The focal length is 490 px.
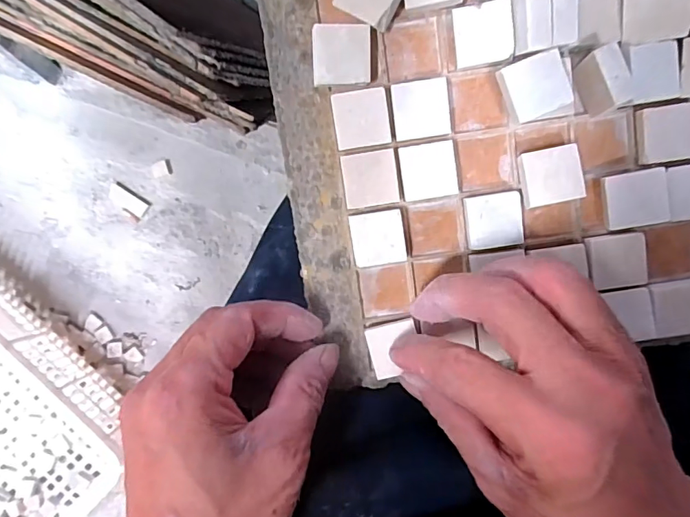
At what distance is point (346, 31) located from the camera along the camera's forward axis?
0.218 m

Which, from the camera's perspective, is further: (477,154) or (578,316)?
(477,154)

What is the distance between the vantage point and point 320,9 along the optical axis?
22.7 centimetres

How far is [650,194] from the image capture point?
0.740 feet

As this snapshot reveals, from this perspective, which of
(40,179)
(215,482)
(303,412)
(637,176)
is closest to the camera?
(215,482)

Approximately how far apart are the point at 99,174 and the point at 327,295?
77.2 centimetres

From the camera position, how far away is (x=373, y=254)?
0.768 feet

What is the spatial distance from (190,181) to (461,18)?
0.717 m

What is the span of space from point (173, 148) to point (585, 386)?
0.830 metres

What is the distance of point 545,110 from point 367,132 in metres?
0.079

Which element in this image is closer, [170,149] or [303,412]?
[303,412]

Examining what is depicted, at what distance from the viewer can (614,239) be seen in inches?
9.14

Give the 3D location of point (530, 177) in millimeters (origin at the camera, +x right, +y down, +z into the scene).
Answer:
(87, -38, 227)

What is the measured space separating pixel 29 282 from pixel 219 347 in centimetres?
81.6

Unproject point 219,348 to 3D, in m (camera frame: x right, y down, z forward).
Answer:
(-0.050, 0.036, 0.191)

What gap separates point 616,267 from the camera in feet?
0.763

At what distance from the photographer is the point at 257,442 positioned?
18.4cm

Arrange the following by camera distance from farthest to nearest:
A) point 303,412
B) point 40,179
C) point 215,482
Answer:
point 40,179 → point 303,412 → point 215,482

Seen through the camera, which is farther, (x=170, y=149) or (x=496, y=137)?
(x=170, y=149)

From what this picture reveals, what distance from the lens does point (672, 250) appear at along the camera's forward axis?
0.793 feet

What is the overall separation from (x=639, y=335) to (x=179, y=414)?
0.212 metres

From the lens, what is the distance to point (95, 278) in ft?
2.796

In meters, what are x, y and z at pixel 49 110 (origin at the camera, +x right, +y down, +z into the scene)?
(-0.524, -0.264, 0.864)
